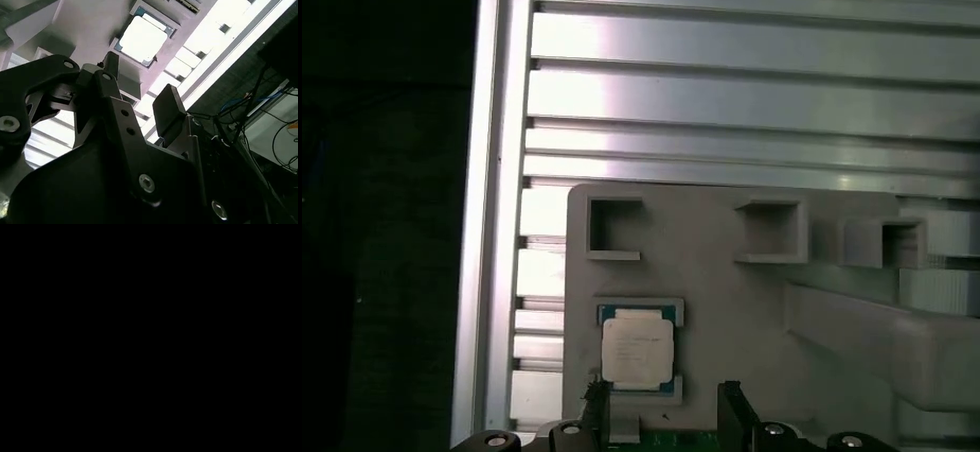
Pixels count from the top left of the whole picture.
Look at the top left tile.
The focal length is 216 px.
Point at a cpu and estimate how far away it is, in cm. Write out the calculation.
Position in the image: (142, 38)
Edges: (130, 57), (155, 19)
Apparent size = sqrt((155 - 130)**2 + (57 - 19)**2) = 45 px
Actual size ~ 5.0 cm
Depth = focal length * actual size / apparent size = 216 * 5.0 / 45 = 24.0 cm
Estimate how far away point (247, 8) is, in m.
0.236
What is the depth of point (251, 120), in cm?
119.2
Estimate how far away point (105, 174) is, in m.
0.071
